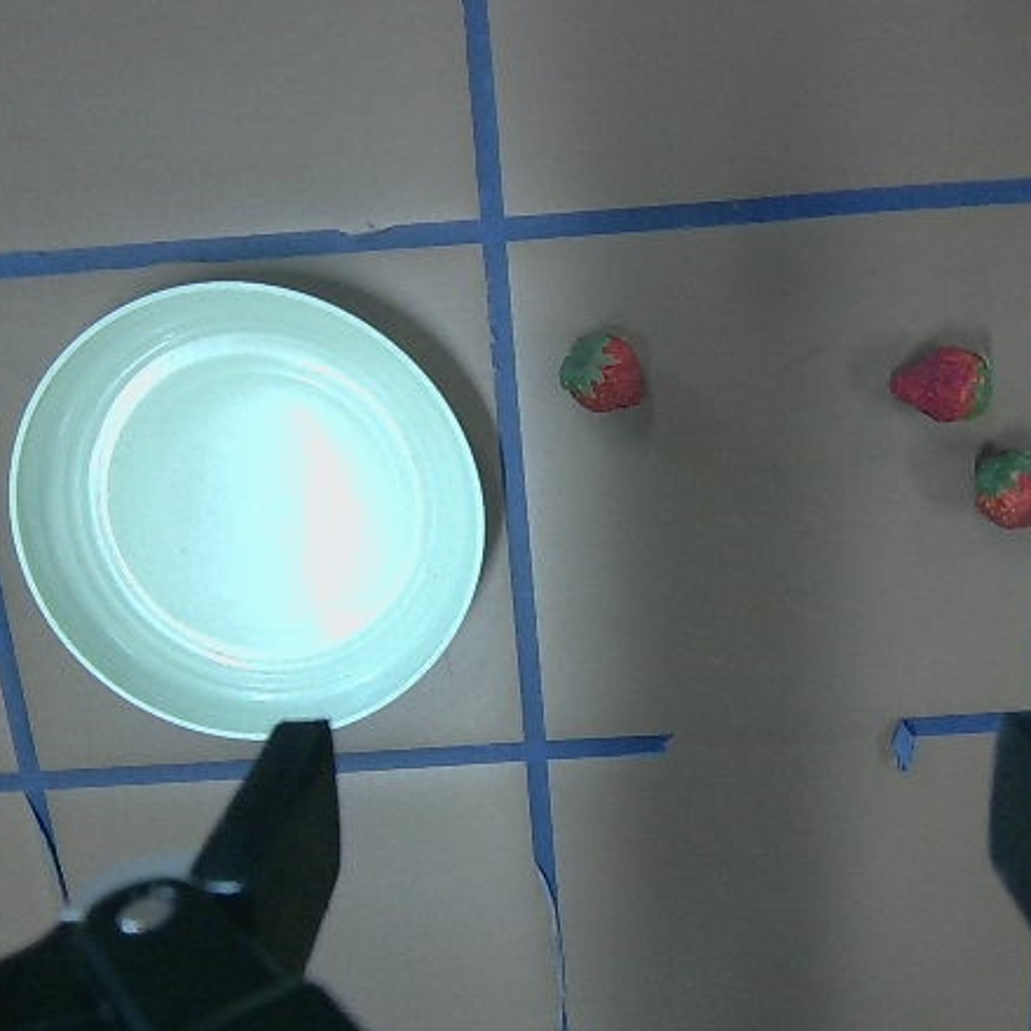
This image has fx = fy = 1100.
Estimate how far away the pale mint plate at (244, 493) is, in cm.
44.8
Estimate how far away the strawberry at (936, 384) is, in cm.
44.0
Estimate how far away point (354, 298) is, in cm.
45.3
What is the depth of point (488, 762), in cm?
50.8
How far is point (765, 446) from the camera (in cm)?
46.9
